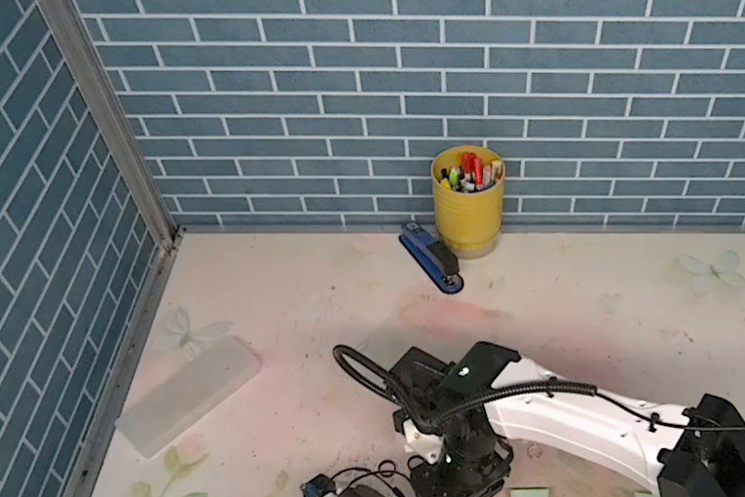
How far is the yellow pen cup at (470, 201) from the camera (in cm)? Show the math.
Endpoints: (435, 201), (506, 201)
Actual size ≈ 10.9 cm
Apparent size = 506 - 435 = 71 px
Focal length ≈ 720 px
Distance from the camera = focal length × actual size / apparent size = 720 × 10.9 / 71 = 110.5 cm
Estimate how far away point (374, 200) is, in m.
1.239
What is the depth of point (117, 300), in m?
1.130
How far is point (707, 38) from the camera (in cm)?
100.0
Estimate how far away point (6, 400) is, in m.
0.850
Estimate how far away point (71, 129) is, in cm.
100.3
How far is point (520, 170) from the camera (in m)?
1.187
